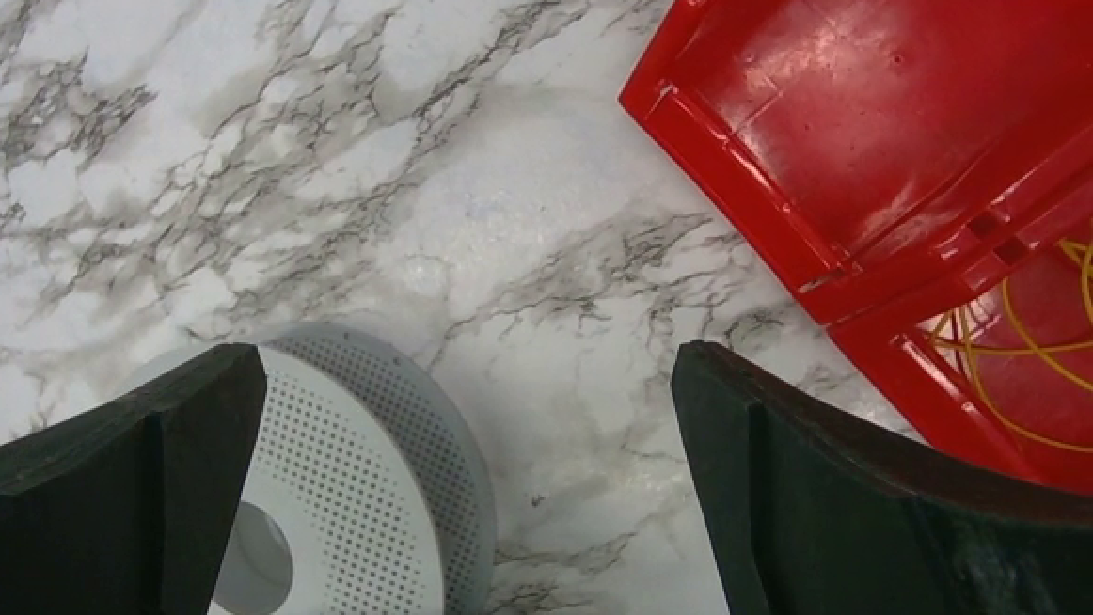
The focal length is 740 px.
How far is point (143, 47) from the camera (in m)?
0.415
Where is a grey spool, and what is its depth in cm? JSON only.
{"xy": [429, 431], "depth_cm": 36.7}
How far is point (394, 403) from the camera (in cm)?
37.3
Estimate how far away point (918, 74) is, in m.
0.288
